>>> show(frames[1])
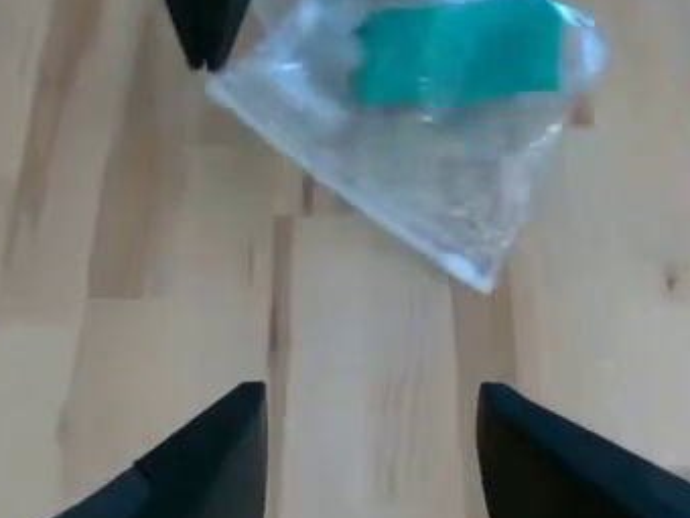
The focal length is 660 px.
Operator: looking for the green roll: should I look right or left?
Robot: Right.
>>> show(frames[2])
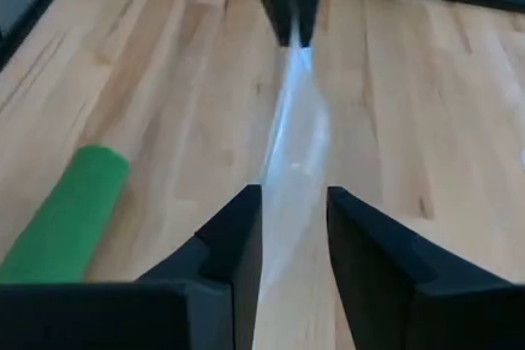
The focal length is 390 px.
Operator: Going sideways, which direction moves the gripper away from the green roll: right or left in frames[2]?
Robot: Right.
